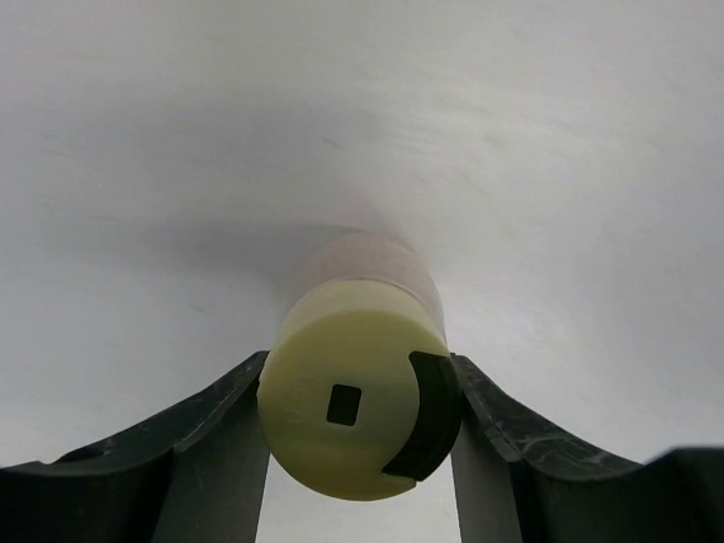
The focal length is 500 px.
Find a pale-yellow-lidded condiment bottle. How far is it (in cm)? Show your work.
Position in the image: (320, 357)
Edges: (258, 391), (447, 347)
Size in the image = sqrt((447 - 258)^2 + (391 - 347)^2) = 194 px
True size: about 4.4 cm
Depth = focal length * true size / size in the image = 500 * 4.4 / 194 = 11.3 cm
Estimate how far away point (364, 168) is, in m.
0.214
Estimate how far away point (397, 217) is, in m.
0.221
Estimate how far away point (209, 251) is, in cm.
22.4
